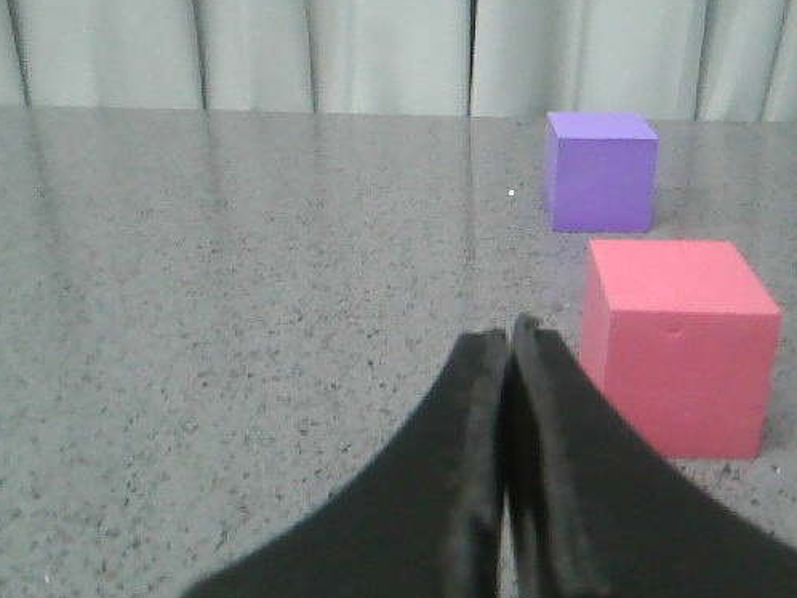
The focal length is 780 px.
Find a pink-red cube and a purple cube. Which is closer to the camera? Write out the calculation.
Pink-red cube: pixel (680, 347), depth: about 27.0 cm
Purple cube: pixel (599, 170), depth: about 46.5 cm
Compare the depths: 27.0 < 46.5
Closer: pink-red cube
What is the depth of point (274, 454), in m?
0.28
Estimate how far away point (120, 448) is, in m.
0.28
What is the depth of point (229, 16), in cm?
69.3
